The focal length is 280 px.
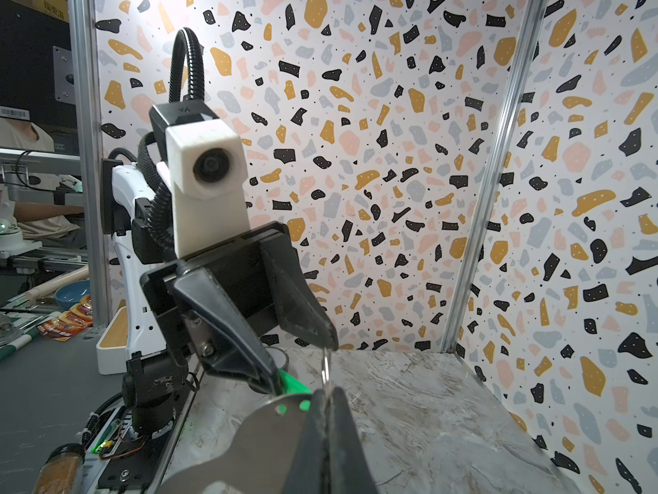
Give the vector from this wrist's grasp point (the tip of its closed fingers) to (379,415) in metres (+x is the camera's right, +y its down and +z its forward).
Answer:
(0.109, 0.289, 0.503)

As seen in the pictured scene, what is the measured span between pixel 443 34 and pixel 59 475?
1.09m

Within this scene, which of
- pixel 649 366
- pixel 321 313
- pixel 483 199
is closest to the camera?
pixel 321 313

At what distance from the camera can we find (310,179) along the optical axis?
75.8 centimetres

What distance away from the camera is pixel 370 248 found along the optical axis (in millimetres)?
824

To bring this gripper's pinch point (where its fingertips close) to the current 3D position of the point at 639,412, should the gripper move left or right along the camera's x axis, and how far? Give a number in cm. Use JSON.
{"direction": "right", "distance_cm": 51.2}

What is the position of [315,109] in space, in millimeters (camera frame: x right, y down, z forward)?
(-37, -336, 721)

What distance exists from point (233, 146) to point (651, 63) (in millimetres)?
750

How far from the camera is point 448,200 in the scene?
81.9 cm

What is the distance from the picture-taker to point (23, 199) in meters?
0.71

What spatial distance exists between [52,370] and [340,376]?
61.7cm

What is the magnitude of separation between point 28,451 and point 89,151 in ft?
1.80

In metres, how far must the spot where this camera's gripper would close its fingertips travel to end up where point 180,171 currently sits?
0.12

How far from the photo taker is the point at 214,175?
146 mm

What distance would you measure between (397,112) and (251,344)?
2.492ft

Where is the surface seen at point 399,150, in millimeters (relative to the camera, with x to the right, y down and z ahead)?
(196, -251, 772)

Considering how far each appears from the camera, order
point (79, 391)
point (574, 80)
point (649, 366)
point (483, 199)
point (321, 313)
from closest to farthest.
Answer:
1. point (321, 313)
2. point (649, 366)
3. point (79, 391)
4. point (574, 80)
5. point (483, 199)

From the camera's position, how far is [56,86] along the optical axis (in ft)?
2.22

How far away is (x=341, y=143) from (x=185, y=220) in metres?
0.65

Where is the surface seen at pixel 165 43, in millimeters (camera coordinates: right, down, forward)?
(-377, -438, 632)

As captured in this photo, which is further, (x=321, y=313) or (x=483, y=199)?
(x=483, y=199)

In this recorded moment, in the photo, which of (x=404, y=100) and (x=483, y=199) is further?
(x=483, y=199)

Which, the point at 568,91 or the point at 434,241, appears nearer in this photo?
the point at 568,91

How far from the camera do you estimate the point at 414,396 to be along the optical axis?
2.197 feet

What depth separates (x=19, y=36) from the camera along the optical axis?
2.003 ft

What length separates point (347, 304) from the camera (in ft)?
2.81

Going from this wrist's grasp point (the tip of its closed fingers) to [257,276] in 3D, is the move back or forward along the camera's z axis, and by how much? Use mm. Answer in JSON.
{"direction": "forward", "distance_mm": 98}
